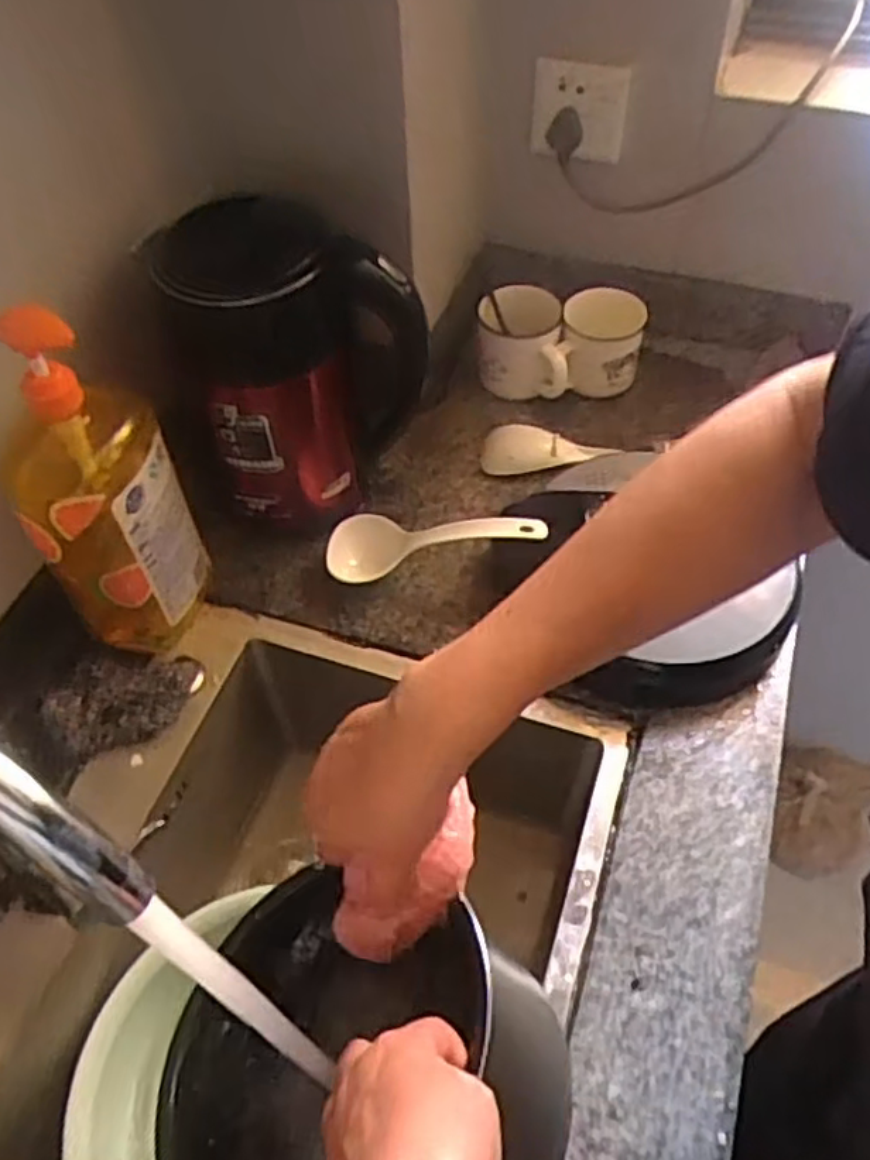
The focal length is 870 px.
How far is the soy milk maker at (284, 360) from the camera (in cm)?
71.0
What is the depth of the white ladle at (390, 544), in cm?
73.5
